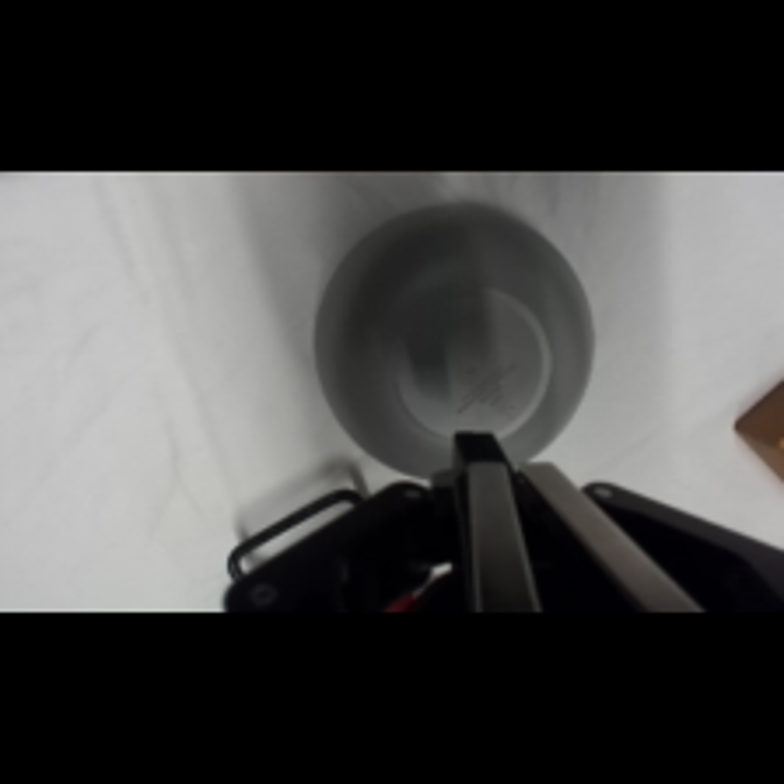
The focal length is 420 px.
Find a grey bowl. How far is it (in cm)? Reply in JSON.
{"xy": [446, 323], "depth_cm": 21.1}
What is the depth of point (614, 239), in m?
0.26
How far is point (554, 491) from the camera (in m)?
0.10
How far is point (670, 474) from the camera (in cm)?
30.8
